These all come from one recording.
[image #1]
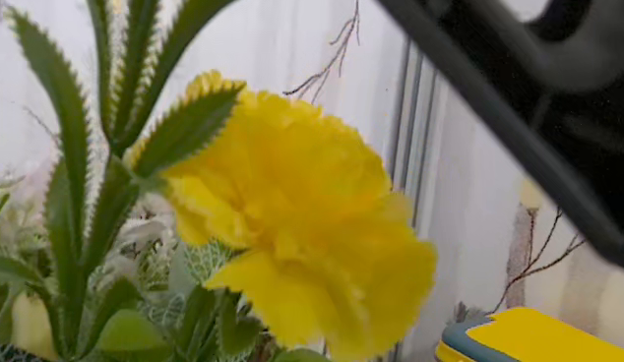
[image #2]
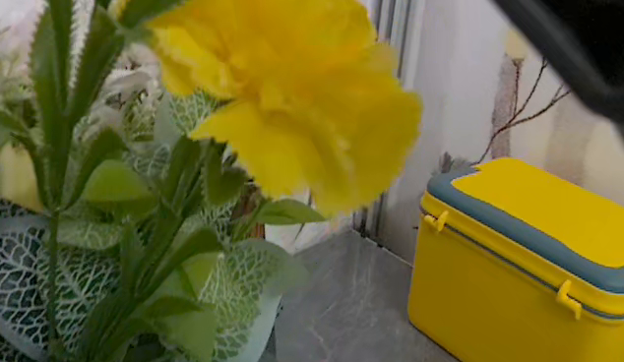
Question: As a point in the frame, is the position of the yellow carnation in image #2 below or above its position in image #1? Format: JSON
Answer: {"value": "above"}

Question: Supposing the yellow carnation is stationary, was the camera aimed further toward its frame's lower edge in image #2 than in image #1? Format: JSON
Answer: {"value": "yes"}

